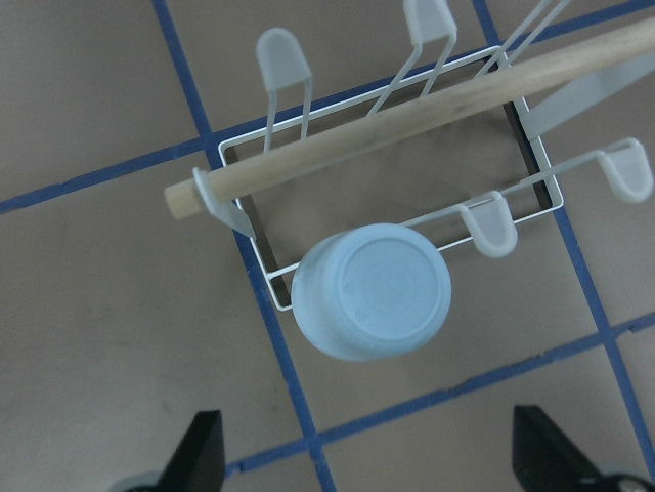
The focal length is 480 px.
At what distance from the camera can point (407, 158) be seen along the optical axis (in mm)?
361

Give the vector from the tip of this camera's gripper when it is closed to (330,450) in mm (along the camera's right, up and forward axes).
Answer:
(-11, -92, 189)

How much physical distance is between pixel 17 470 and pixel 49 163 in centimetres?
22.4

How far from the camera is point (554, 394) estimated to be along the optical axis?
0.357m

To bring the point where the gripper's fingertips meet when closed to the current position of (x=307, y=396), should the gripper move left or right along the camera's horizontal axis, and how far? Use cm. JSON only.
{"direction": "left", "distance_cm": 2.8}

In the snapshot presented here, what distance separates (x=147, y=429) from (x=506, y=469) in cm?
26.5

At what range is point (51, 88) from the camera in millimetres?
353

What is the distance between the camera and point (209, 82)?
358 mm

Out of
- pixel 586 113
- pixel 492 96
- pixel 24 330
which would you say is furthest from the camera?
pixel 586 113

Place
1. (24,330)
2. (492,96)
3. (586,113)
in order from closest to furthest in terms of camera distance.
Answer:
1. (492,96)
2. (24,330)
3. (586,113)

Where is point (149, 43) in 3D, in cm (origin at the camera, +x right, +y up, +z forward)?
(-13.5, 15.2, 35.7)

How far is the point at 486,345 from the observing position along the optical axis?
357 mm

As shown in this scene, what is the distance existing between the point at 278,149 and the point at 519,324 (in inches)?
10.09

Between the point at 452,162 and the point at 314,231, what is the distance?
0.117 m

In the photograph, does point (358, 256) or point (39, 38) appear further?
point (39, 38)

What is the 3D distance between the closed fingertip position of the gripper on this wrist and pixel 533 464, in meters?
0.054

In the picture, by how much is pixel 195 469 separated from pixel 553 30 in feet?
1.301

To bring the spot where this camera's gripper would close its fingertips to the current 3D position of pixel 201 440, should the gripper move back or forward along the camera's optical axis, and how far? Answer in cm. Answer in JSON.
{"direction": "back", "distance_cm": 3.5}

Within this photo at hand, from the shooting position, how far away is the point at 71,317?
1.134 feet

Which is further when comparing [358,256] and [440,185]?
[440,185]

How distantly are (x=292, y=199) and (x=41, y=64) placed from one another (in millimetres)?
213

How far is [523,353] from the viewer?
357mm

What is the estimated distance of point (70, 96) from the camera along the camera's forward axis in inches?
13.91

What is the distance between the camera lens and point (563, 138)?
1.199 feet

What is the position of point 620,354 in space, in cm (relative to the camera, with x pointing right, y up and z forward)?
(22.1, -8.2, 36.0)

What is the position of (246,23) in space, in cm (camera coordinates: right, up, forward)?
(-6.3, 16.9, 36.1)
